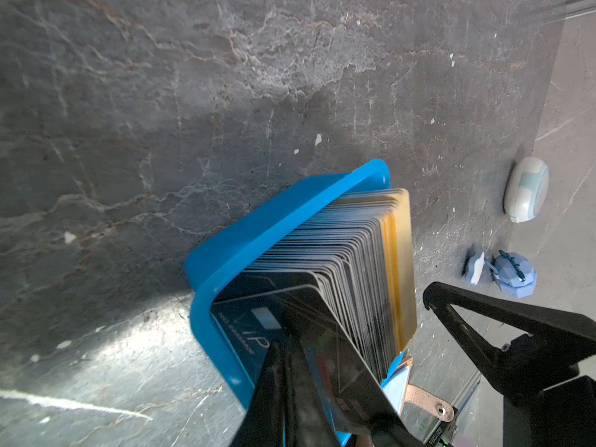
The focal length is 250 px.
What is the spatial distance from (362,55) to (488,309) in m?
0.158

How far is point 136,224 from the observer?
0.087 meters

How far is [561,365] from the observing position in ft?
0.492

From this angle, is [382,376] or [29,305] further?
[382,376]

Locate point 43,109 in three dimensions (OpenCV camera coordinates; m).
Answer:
(-0.072, -0.030, 0.065)

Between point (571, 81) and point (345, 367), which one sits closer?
point (345, 367)

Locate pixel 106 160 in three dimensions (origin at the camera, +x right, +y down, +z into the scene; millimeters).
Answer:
(-62, -19, 77)

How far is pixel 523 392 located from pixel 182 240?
0.713 feet

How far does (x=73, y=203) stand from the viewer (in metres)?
0.074

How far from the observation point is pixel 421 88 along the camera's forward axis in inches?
7.59

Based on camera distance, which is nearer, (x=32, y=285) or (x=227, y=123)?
(x=32, y=285)

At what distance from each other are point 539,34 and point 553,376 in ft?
1.562

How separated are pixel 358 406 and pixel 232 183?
10.0cm

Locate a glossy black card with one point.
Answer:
[338,349]

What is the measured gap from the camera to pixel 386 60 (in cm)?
15.8

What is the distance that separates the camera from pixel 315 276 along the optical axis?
0.266 ft

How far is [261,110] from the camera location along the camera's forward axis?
0.108 metres

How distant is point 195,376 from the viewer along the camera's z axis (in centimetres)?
11.7
